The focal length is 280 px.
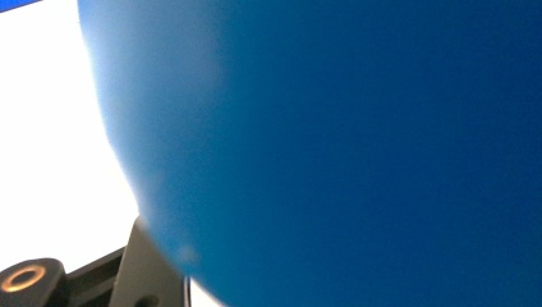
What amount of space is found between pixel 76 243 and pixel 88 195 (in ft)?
0.10

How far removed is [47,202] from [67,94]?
0.347 ft

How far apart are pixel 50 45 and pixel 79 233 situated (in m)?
0.22

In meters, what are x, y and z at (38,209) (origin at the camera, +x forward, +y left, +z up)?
(0.168, 0.141, -0.034)

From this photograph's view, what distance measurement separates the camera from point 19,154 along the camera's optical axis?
192mm

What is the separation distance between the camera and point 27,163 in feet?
0.62

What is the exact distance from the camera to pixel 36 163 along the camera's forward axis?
0.19 metres

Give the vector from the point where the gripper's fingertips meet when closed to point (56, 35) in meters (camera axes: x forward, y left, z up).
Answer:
(0.173, 0.230, 0.129)

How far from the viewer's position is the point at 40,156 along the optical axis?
0.630 feet

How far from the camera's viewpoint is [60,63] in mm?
257

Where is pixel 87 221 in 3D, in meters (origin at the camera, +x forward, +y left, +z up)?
(0.164, 0.109, -0.041)

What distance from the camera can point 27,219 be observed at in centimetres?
16.4

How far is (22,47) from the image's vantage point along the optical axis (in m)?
0.27

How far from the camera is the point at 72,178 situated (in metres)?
0.18

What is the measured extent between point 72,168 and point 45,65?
134mm

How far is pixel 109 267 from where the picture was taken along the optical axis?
0.234ft

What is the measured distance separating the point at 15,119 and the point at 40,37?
12.2cm

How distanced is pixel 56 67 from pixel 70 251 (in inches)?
7.36

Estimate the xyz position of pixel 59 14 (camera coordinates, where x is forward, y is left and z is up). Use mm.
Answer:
(312, 239, 156)

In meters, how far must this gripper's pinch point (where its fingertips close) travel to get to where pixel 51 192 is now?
0.16

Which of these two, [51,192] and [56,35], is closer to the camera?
[51,192]
